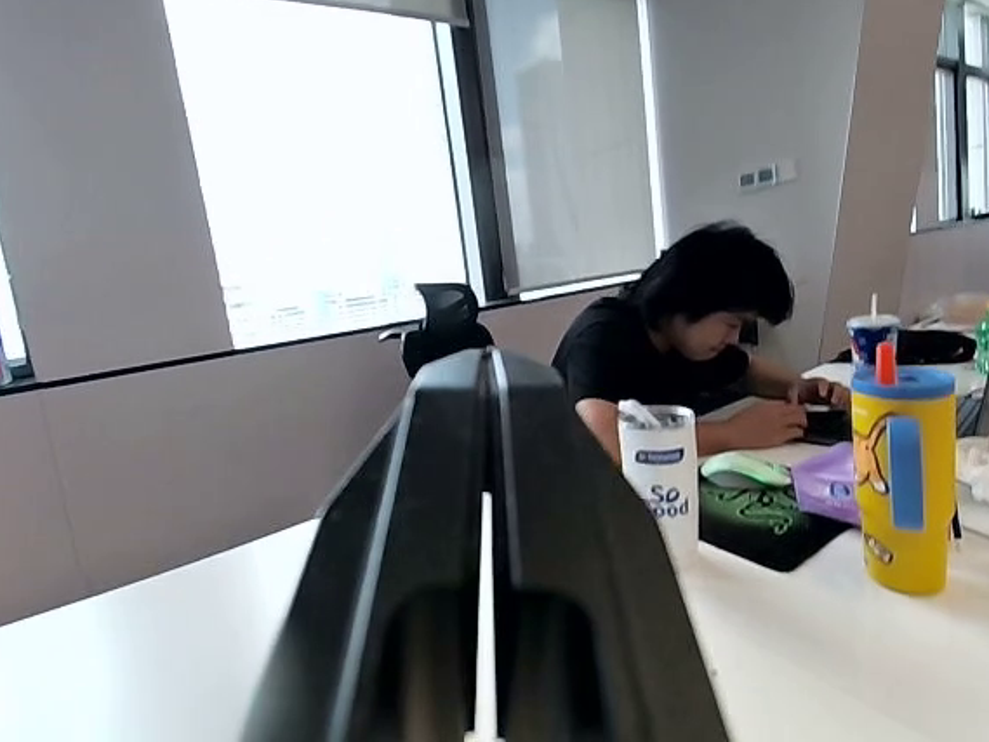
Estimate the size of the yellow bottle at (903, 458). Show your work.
Real size ≈ 21.7 cm
Edges: (903, 369), (903, 591)
Size in pixels = 591 - 369 = 222 px
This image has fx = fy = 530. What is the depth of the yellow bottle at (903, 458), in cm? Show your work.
Distance = focal length × real size / size in pixels = 530 × 21.7 / 222 = 51.8 cm
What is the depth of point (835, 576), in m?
0.55
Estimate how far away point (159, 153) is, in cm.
146.1
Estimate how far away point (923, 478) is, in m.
0.47
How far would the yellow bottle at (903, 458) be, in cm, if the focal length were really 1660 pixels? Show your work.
Distance = focal length × real size / size in pixels = 1660 × 21.7 / 222 = 162.3 cm
